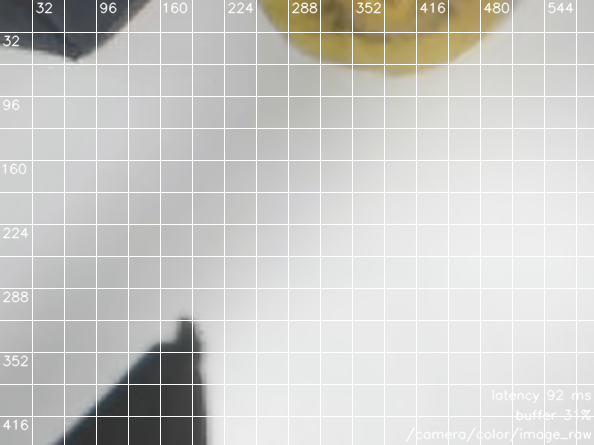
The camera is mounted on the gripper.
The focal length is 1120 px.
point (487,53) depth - 355 mm
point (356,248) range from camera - 366 mm
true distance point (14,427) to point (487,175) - 177 mm
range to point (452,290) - 360 mm
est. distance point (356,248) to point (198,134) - 65 mm
